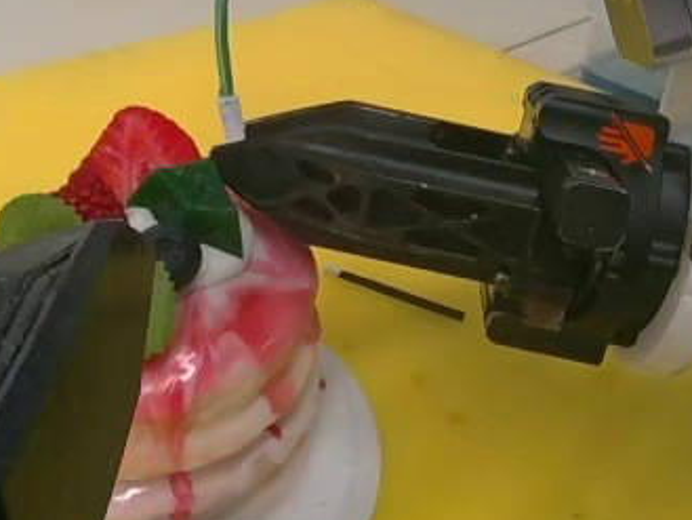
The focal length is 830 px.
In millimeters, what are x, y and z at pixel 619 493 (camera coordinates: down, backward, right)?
(63, -234, 74)

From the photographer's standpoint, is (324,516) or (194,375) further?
(324,516)

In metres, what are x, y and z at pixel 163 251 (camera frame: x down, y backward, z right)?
(-0.002, -0.173, -0.038)

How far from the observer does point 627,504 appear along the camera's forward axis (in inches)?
9.10

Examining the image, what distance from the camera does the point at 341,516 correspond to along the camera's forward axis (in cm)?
21.0

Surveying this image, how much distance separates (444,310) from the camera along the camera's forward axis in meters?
0.288

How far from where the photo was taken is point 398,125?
7.67 inches

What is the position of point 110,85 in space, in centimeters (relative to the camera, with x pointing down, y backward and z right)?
(-8.9, -41.8, -12.1)

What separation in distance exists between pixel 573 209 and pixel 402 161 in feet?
0.144

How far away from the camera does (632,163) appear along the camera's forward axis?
0.567 ft

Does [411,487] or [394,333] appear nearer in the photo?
[411,487]

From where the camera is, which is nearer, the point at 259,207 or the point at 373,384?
the point at 259,207

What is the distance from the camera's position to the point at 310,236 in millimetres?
202

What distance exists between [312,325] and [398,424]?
61mm

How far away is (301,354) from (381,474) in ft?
0.181

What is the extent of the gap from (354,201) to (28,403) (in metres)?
0.132

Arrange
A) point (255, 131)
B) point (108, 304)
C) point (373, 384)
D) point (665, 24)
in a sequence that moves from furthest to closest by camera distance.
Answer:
point (373, 384) → point (255, 131) → point (665, 24) → point (108, 304)

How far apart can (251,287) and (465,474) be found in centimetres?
9.2

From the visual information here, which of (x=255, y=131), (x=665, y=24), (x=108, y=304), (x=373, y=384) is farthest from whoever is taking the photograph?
(x=373, y=384)

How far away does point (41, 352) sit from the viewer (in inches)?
2.60

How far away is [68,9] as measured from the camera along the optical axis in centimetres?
54.6

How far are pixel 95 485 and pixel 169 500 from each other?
11.0cm

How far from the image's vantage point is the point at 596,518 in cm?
22.7
